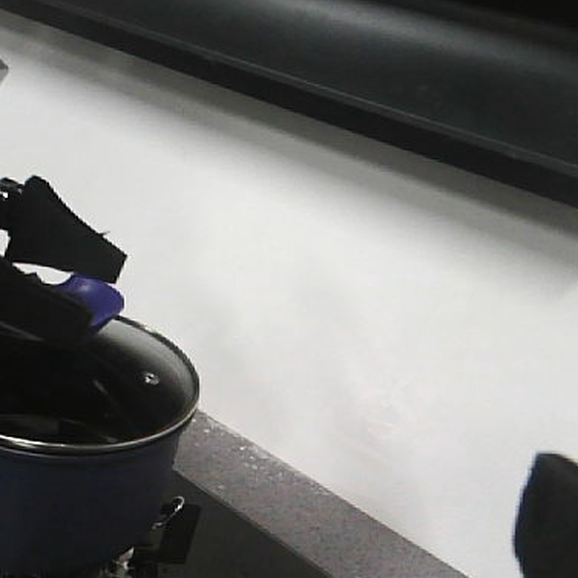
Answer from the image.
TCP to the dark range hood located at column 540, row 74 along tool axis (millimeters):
390
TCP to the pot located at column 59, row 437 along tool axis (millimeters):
235
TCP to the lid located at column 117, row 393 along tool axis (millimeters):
290
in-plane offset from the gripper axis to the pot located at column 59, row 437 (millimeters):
96 left, then 125 down
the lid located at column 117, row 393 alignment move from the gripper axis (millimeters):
76 left, then 128 down
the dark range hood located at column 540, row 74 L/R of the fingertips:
right
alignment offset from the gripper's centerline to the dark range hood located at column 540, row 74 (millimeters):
178 right, then 40 up
